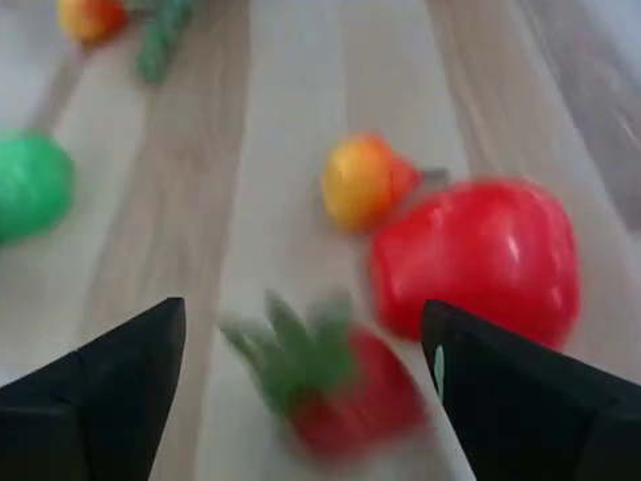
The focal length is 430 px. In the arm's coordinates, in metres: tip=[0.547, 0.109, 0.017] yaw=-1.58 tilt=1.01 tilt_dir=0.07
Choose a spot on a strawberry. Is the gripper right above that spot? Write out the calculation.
Strawberry: pixel (350, 393)
Going straight down, the gripper lands at: (307, 339)
Error right in the image ≈ 0.010 m
Error up in the image ≈ -0.015 m
Image right, in the arm's axes = (cos(yaw), sin(yaw)) = (cos(-1.58), sin(-1.58)) = (-0.009, -1.000)
Image up, in the arm's axes = (-sin(yaw), cos(yaw)) = (1.000, -0.009)
Move = error right × image right + error up × image up = 0.010 × (-0.009, -1.000) + (-0.015) × (1.000, -0.009) = (-0.015, -0.010) m
New position = tip + move = (0.547, 0.109) + (-0.015, -0.010) = (0.532, 0.099) m
Distance to move = √((-0.015)² + (-0.010)²) = 0.018 m
Lined up (within 0.02 m)? 0.018 < 0.02, so yes
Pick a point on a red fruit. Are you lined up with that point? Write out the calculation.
Red fruit: pixel (477, 261)
Going straight down, the gripper lands at: (307, 339)
Error right in the image ≈ 0.046 m
Error up in the image ≈ 0.014 m
Image right, in the arm's axes = (cos(yaw), sin(yaw)) = (cos(-1.58), sin(-1.58)) = (-0.009, -1.000)
Image up, in the arm's axes = (-sin(yaw), cos(yaw)) = (1.000, -0.009)
Move = error right × image right + error up × image up = 0.046 × (-0.009, -1.000) + 0.014 × (1.000, -0.009) = (0.014, -0.046) m
New position = tip + move = (0.547, 0.109) + (0.014, -0.046) = (0.561, 0.063) m
Distance to move = √(0.014² + (-0.046)²) = 0.048 m
Lined up (within 0.02 m)? 0.048 ≥ 0.02, so no
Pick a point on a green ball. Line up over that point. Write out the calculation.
Green ball: pixel (11, 183)
Going straight down, the gripper lands at: (307, 339)
Error right in the image ≈ -0.106 m
Error up in the image ≈ 0.061 m
Image right, in the arm's axes = (cos(yaw), sin(yaw)) = (cos(-1.58), sin(-1.58)) = (-0.009, -1.000)
Image up, in the arm's axes = (-sin(yaw), cos(yaw)) = (1.000, -0.009)
Move = error right × image right + error up × image up = -0.106 × (-0.009, -1.000) + 0.061 × (1.000, -0.009) = (0.062, 0.105) m
New position = tip + move = (0.547, 0.109) + (0.062, 0.105) = (0.609, 0.214) m
Distance to move = √(0.062² + 0.105²) = 0.122 m
Lined up before moving (within 0.02 m)? 0.122 ≥ 0.02, so no
